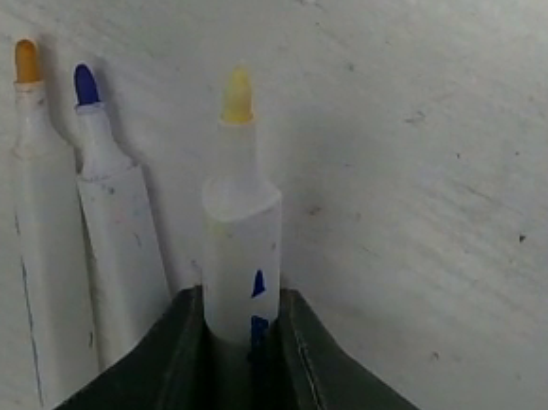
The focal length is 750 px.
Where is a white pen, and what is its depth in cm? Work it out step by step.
Position in the image: (53, 271)
Opposite edges: (18, 227), (80, 220)
Size in pixels = sqrt((80 - 18)^2 + (227 - 220)^2) = 62 px
Physical size: about 1.2 cm
Distance = focal length * physical size / size in pixels = 750 * 1.2 / 62 = 14.5 cm
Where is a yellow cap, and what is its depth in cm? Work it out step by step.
Position in the image: (239, 93)
Opposite edges: (237, 68), (237, 123)
Size in pixels = 123 - 68 = 55 px
Physical size: about 1.0 cm
Distance = focal length * physical size / size in pixels = 750 * 1.0 / 55 = 13.6 cm
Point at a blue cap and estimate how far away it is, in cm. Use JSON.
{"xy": [84, 78], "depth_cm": 13.8}
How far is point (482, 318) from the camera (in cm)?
14.9
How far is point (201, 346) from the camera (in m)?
0.129
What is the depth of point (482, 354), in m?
0.152
